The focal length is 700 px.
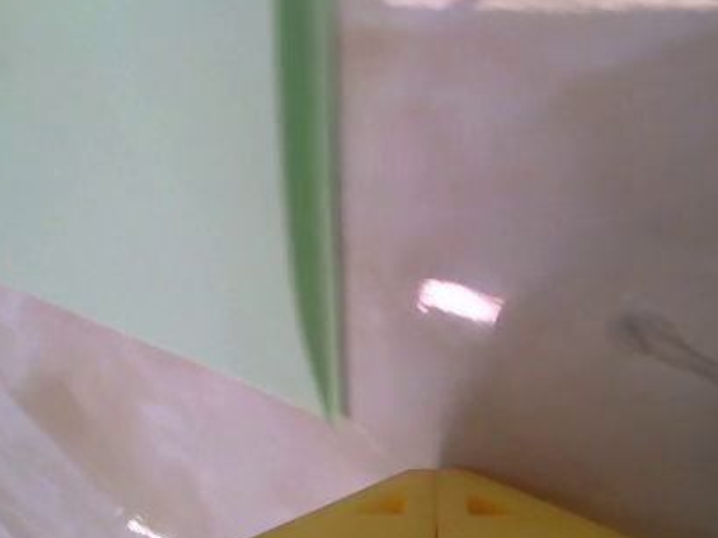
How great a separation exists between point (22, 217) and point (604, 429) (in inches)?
4.39

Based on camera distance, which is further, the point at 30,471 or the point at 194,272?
the point at 30,471

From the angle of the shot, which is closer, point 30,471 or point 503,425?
point 503,425

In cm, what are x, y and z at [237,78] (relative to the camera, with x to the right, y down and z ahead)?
(-1.5, -2.5, 9.1)

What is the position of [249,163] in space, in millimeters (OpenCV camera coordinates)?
(-14, -14, 94)

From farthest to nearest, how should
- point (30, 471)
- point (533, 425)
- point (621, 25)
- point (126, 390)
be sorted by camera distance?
point (30, 471) > point (126, 390) > point (533, 425) > point (621, 25)

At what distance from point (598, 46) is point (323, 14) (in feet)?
0.107

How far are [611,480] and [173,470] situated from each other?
0.278 feet

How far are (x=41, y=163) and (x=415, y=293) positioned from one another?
0.252 feet

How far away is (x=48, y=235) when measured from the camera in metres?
0.132

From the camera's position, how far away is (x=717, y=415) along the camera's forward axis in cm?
6.6

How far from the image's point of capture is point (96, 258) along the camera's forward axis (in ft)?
0.409

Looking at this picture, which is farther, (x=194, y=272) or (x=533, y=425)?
(x=194, y=272)

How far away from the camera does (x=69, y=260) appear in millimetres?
130

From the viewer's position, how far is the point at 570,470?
0.079 meters

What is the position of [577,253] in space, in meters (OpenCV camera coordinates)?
(0.023, -0.002, 0.070)

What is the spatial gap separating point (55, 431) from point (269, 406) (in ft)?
0.234

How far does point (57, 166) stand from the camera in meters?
0.123

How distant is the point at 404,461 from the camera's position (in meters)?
0.096

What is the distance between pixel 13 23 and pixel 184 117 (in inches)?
1.60

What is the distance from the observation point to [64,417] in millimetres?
153

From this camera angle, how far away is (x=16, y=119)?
0.126m

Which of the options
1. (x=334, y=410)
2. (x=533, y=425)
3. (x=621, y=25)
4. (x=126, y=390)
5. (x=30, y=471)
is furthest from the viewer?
(x=30, y=471)
